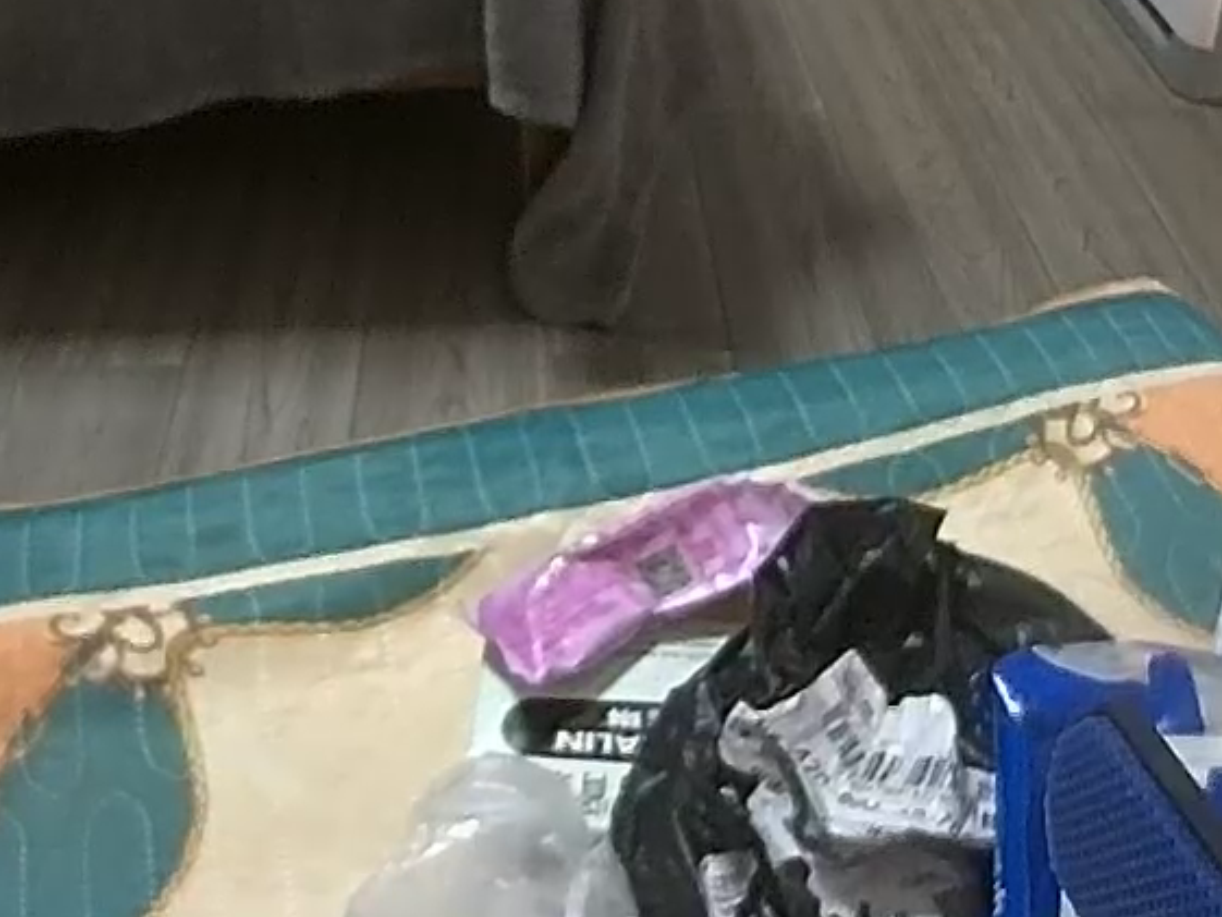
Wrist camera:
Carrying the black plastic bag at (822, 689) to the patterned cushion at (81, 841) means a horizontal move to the left in the frame.
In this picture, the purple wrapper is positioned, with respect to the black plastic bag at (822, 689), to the left.
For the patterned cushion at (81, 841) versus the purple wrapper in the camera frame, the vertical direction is down.
